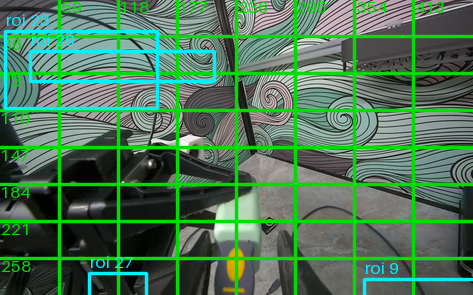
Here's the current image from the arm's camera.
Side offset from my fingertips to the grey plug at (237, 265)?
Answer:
About 0.2 cm left, I think.
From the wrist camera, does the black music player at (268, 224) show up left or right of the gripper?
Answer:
It's right for the black music player at (268, 224).
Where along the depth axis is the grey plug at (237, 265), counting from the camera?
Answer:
The depth is 7.2 cm.
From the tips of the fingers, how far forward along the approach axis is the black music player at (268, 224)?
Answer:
Roughly 26.5 cm.
